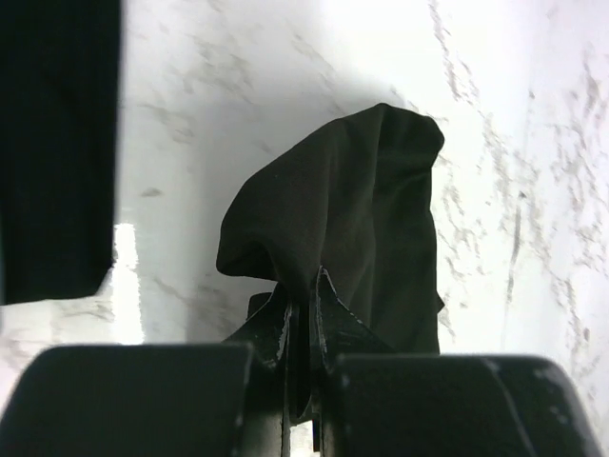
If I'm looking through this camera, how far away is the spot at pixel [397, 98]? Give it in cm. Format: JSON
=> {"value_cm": 26.9}
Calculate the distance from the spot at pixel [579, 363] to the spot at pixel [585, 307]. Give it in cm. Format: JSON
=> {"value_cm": 6.3}
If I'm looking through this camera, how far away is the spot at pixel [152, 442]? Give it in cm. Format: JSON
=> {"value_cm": 2.9}
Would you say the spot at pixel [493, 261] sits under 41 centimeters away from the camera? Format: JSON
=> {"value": true}
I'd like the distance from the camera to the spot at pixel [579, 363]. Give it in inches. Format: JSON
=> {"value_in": 15.2}
